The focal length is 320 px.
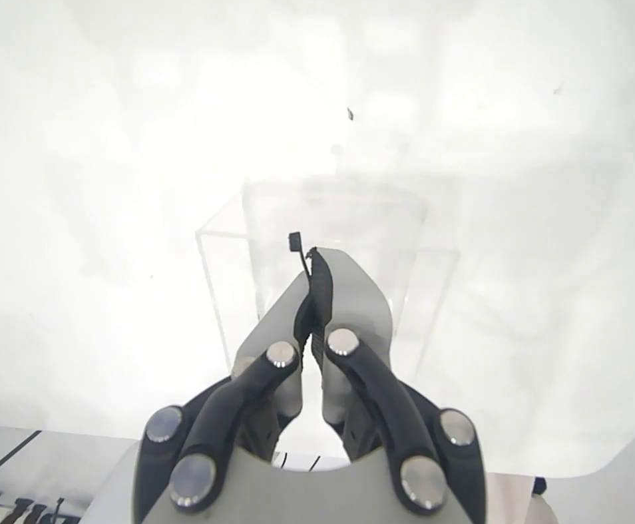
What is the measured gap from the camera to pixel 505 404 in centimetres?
20.2

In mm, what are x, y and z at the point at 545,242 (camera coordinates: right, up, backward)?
(104, 9, -136)

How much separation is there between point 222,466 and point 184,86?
0.129 m

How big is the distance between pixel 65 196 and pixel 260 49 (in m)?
0.124

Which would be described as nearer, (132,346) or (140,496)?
(140,496)

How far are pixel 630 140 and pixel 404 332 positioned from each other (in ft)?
0.411

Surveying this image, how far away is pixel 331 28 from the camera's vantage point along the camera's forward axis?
4.11 inches

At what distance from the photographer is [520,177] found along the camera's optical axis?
0.403 feet

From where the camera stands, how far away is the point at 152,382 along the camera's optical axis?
0.240 metres

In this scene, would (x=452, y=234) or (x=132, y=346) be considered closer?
(x=452, y=234)

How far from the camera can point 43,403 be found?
0.931 feet

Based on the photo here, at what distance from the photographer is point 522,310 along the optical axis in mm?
159

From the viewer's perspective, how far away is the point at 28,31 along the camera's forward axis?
115 millimetres

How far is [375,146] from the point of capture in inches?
4.84

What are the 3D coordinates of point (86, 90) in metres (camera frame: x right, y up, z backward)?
(-0.093, 0.069, -0.124)

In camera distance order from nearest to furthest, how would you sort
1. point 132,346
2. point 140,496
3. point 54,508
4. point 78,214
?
point 140,496
point 78,214
point 132,346
point 54,508

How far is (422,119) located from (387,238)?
5.2 centimetres
